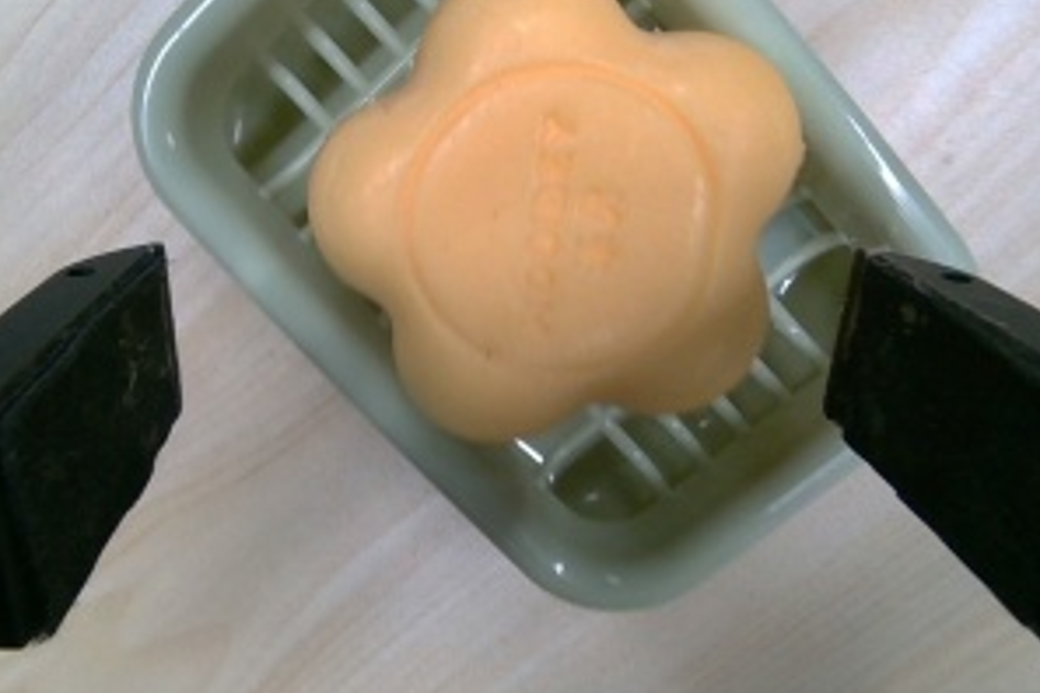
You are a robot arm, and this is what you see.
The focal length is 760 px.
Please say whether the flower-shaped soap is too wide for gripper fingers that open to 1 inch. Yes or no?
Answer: Yes
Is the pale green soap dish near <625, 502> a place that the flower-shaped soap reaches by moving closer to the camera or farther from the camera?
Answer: Farther
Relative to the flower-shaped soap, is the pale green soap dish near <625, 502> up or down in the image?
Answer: Down
